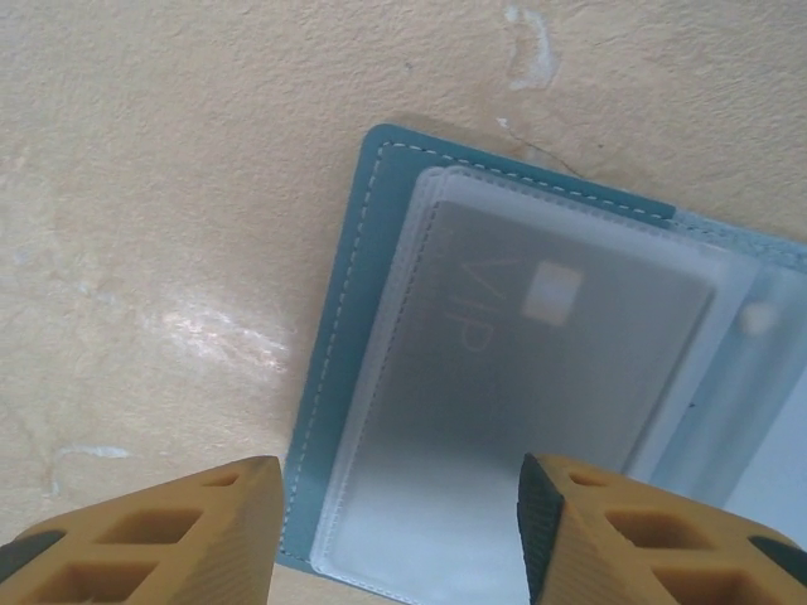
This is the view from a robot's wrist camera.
Before grasping, the arm should get the grey credit card @ x=542, y=366 into the image centre. Should the camera yaw left or right?
right
To fix the centring error on the grey credit card @ x=542, y=366, should the camera be rotated right or left?
right
